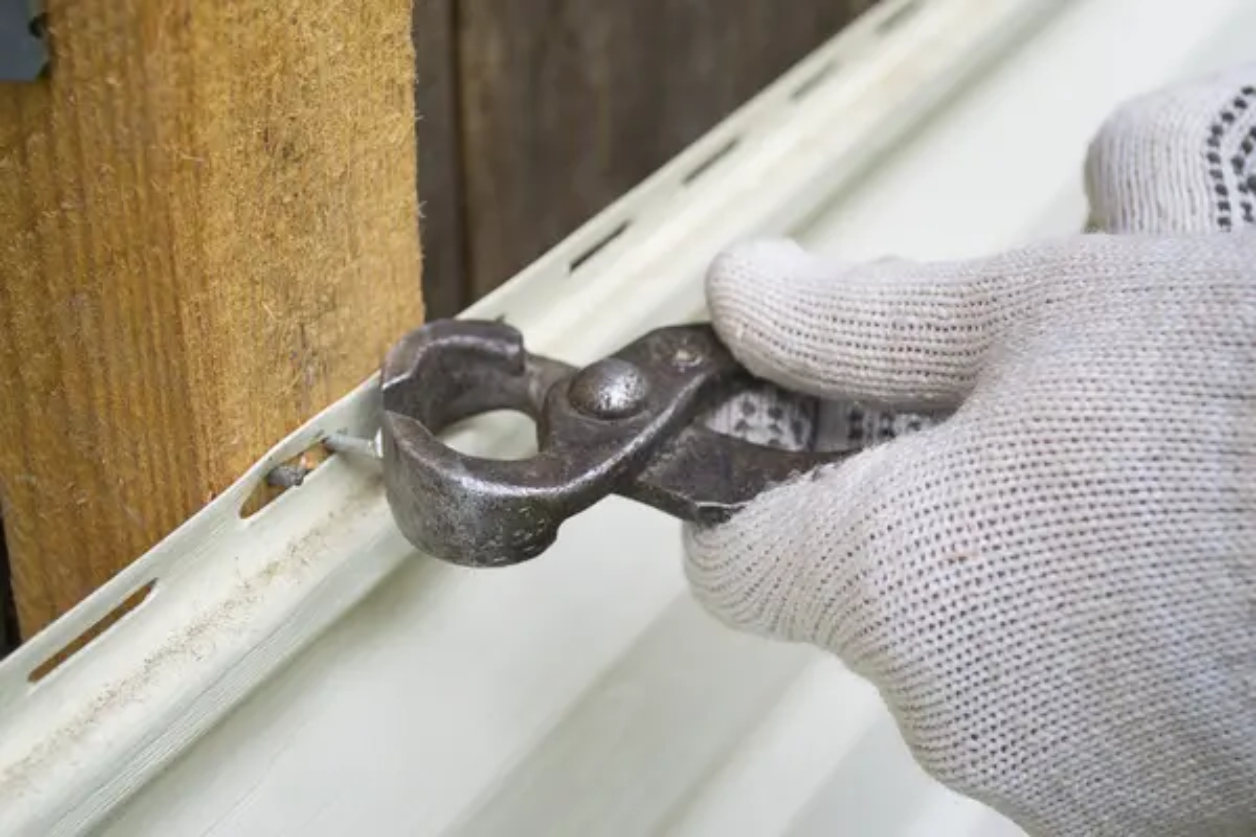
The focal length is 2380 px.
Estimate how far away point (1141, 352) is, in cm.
39.7
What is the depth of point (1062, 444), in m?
0.40
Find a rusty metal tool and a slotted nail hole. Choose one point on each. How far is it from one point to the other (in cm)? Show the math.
Rusty metal tool: pixel (574, 438), depth ≈ 43.3 cm
Slotted nail hole: pixel (91, 632), depth ≈ 43.2 cm
Gap across the image ≈ 9.5 cm
Depth gap = 43.3 − 43.2 = 0.1 cm
Total distance = √(gap across the image² + depth gap²) = √(9.5² + 0.1²) = 9.5 cm
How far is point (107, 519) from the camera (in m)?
0.44
